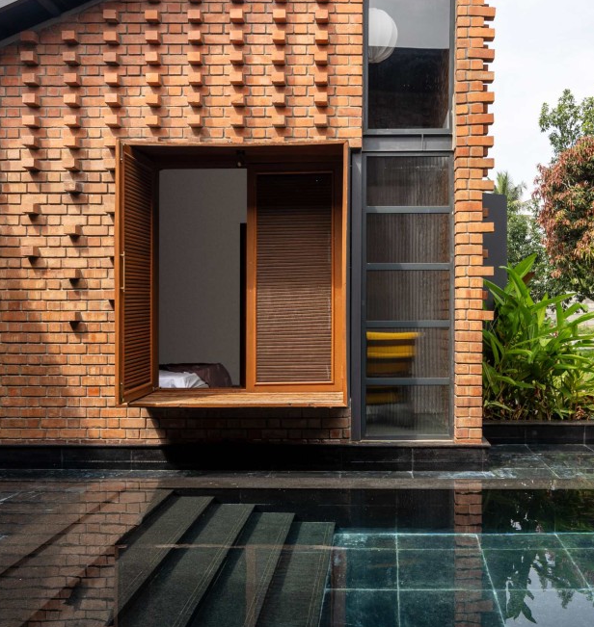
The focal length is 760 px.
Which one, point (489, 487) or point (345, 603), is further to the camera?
point (489, 487)

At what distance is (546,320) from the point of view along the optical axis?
7883mm

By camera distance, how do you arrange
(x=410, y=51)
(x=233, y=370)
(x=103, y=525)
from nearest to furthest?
(x=103, y=525) < (x=410, y=51) < (x=233, y=370)

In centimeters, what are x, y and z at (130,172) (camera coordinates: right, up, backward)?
(-141, 122, -653)

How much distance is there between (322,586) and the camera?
431 cm

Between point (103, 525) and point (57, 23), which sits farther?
point (57, 23)

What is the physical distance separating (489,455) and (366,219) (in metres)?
2.51

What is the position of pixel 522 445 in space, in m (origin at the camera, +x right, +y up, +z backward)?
(2.25, -1.29, -7.62)

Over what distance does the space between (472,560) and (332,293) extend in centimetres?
288

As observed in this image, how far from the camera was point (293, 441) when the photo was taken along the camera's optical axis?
687cm

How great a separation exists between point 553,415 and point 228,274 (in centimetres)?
539

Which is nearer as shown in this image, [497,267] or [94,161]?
[94,161]

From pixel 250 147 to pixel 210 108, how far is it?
524 millimetres

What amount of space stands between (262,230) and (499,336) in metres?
2.81

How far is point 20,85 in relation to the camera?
22.0 ft

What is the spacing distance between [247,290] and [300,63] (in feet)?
6.95

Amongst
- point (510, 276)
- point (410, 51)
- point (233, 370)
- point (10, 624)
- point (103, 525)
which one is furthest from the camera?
point (233, 370)

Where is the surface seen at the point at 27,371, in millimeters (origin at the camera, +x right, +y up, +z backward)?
(-2325, -464, -7000)

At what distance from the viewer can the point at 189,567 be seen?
460 cm

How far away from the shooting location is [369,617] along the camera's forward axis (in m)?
3.89

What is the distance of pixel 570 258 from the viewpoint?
19812mm

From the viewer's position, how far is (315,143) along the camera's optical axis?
6240 millimetres

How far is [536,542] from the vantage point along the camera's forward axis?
4.88 meters
